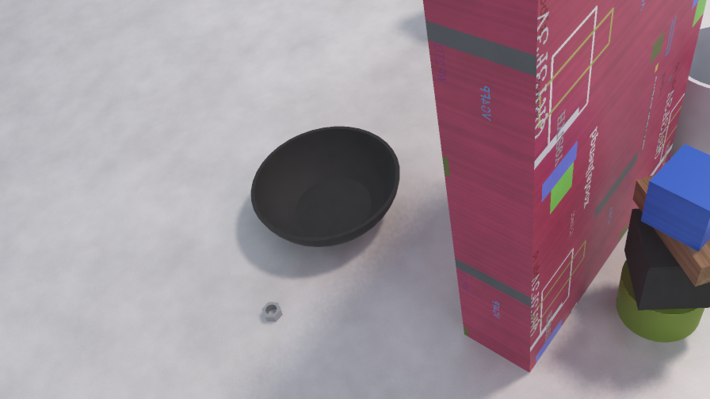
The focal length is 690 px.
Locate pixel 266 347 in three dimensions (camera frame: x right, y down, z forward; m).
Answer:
(-0.064, 0.108, 0.499)

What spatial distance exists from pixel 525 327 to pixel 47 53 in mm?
662

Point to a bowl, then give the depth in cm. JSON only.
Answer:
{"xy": [326, 186], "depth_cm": 58.6}

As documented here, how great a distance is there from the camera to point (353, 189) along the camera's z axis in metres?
0.578

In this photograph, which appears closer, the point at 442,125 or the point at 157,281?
the point at 442,125

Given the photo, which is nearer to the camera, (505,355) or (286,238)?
(505,355)

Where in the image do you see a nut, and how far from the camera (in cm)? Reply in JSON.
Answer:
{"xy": [269, 308], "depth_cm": 51.7}

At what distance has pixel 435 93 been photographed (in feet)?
1.019

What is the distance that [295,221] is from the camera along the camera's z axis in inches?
22.27

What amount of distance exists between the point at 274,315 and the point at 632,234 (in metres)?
0.254

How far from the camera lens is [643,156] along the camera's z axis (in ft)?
1.482

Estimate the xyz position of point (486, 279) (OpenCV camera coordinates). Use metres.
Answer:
(0.077, 0.046, 0.400)

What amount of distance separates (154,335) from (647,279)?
35.1 cm

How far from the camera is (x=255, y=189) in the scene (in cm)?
55.3

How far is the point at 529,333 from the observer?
0.412m

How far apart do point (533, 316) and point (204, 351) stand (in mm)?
244

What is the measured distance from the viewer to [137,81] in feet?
2.435

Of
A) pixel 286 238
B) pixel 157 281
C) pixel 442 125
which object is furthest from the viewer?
pixel 157 281

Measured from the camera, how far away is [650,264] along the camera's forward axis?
1.294 ft
